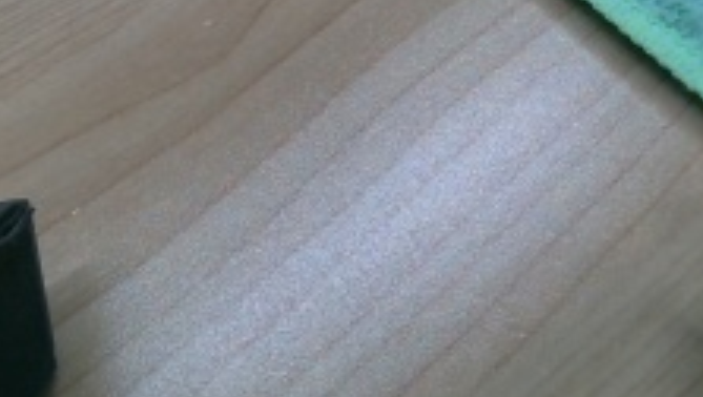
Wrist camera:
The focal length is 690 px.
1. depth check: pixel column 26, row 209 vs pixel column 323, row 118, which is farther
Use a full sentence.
Out of pixel column 26, row 209 and pixel column 323, row 118, the one further from the camera is pixel column 323, row 118.
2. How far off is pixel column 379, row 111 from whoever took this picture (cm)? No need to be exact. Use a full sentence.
In camera coordinates, pixel column 379, row 111 has a depth of 11 centimetres.
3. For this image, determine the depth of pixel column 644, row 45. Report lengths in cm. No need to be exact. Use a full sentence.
Judging by eye, pixel column 644, row 45 is 12 centimetres from the camera.
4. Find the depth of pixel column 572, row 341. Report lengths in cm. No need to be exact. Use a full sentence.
The estimated depth of pixel column 572, row 341 from the camera is 10 centimetres.
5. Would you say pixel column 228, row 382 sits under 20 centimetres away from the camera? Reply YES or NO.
YES
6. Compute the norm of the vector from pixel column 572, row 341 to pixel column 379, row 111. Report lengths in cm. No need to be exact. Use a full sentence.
Going straight from pixel column 572, row 341 to pixel column 379, row 111 covers 5 centimetres.
